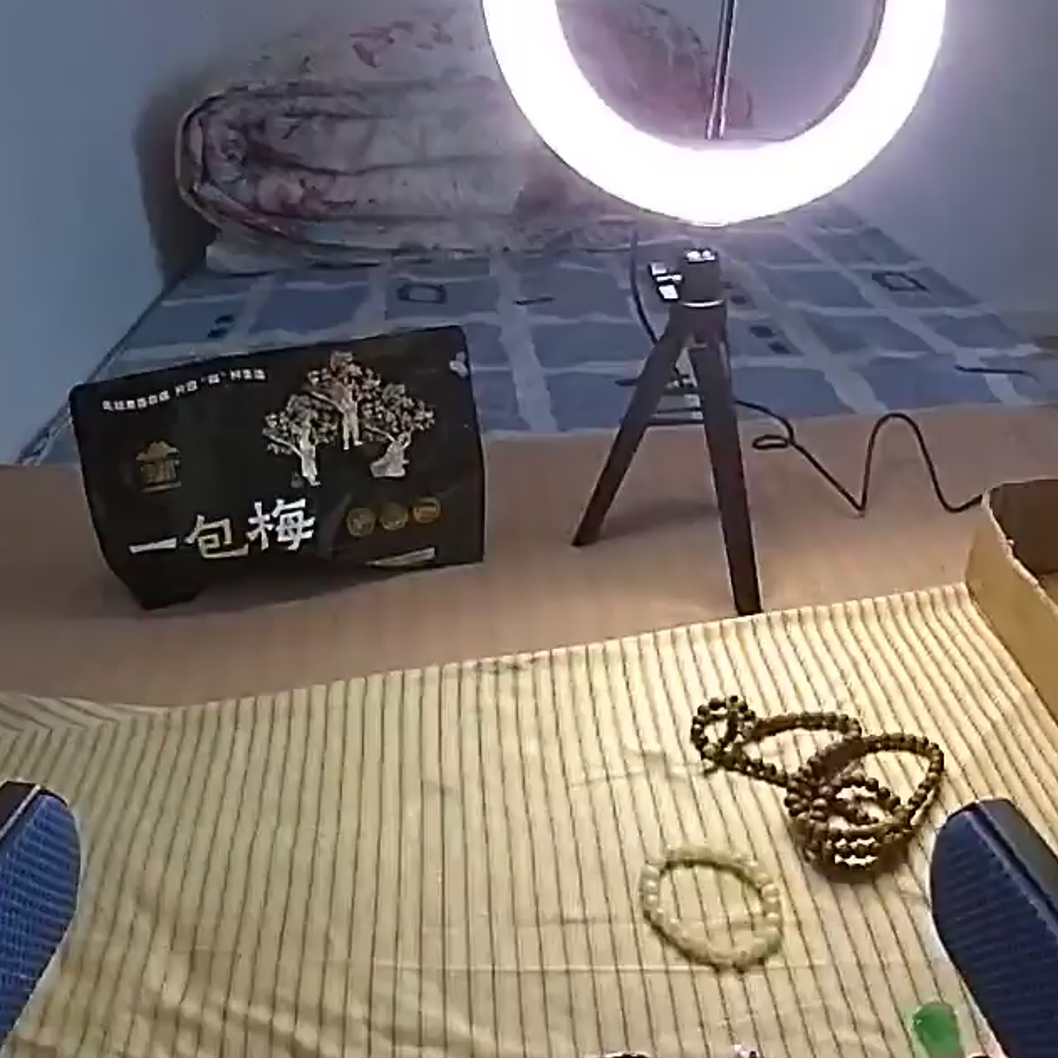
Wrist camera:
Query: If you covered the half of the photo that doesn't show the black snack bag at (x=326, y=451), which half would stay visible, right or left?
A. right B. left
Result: B
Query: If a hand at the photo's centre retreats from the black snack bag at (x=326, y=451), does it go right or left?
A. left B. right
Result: B
